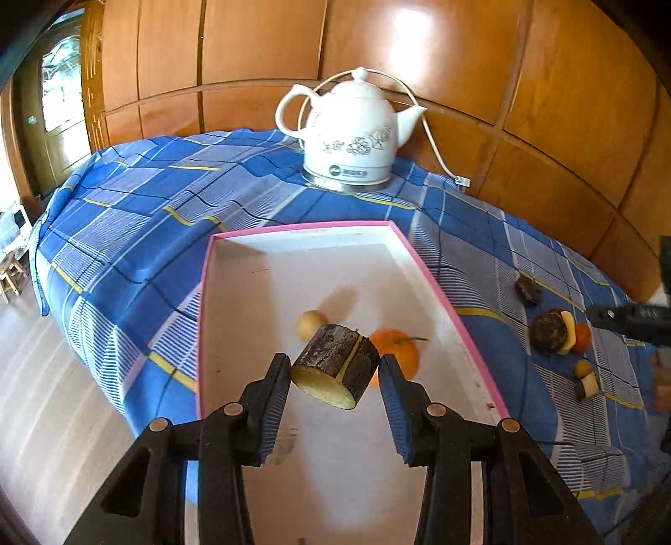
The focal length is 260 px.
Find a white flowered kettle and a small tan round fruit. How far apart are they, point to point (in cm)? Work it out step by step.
White flowered kettle: pixel (352, 135), depth ≈ 30.9 cm
Small tan round fruit: pixel (310, 320), depth ≈ 18.0 cm
Offset across the image ≈ 24.1 cm
Depth offset = 30.9 − 18.0 = 12.9 cm
Total distance = √(offset across the image² + depth offset²) = √(24.1² + 12.9²) = 27.3 cm
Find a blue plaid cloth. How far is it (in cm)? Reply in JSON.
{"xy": [120, 239], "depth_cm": 25.6}
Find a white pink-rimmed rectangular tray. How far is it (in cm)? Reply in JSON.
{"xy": [334, 483], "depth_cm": 12.6}
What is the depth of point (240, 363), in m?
0.174
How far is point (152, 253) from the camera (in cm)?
24.0
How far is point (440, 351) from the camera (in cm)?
19.7
